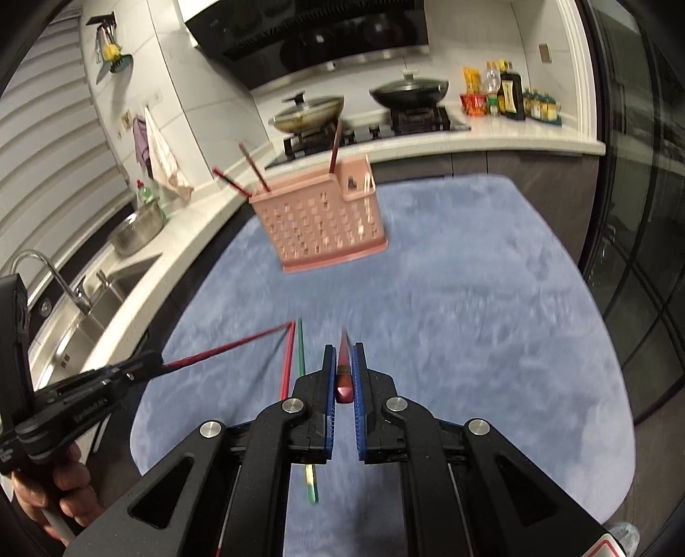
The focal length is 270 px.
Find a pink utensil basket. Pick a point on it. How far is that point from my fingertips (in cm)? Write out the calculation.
Where the fingertips would meet: at (346, 361), depth ≈ 12.9 cm
Pink utensil basket: at (320, 219), depth ≈ 38.4 cm
Forward = object depth - fingertip depth = 38.4 - 12.9 = 25.5 cm
Right of the fingertips ≈ -3.8 cm
Down from the fingertips ≈ -13.8 cm
Straight-line distance = sqrt(forward^2 + right^2 + down^2) = sqrt(25.5^2 + (-3.8)^2 + (-13.8)^2) = 29.2 cm
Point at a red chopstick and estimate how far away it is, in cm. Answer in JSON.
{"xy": [260, 177], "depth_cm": 39.2}
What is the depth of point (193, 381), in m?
0.333
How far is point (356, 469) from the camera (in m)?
0.206
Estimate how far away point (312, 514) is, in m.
0.178
